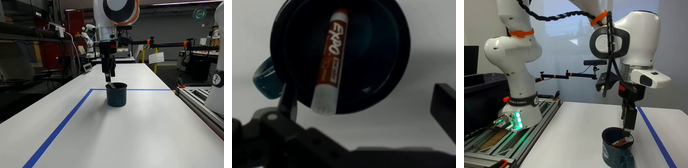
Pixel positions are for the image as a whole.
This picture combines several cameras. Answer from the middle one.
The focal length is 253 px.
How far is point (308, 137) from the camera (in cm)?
9.3
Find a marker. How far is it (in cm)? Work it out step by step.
Location: (332, 54)
Opposite edges: (321, 59), (342, 63)
Apparent size = √((342 − 321)² + (63 − 59)²) = 21 px
Physical size ≈ 1.6 cm
Distance from the camera = focal length × physical size ÷ apparent size = 253 × 1.6 ÷ 21 = 19.3 cm
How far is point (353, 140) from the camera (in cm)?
31.4
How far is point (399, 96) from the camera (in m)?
0.296
